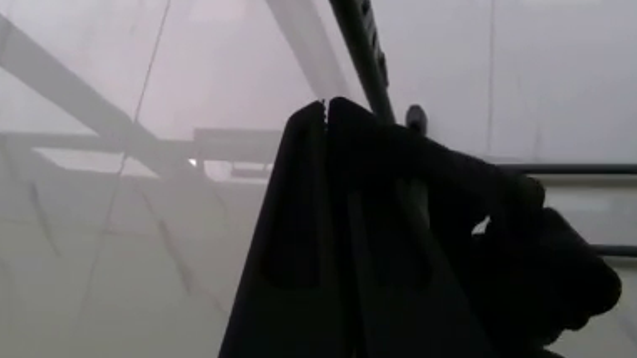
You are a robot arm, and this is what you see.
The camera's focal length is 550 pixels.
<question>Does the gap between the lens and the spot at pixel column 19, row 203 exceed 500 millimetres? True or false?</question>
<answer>True</answer>
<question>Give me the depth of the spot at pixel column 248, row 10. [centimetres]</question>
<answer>127.1</answer>
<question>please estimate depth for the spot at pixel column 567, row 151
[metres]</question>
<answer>1.016</answer>
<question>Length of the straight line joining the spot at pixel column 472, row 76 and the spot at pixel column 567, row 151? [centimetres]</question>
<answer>22.7</answer>
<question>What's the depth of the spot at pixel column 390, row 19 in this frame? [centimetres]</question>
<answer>117.8</answer>
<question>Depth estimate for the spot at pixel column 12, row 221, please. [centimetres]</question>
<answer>122.8</answer>
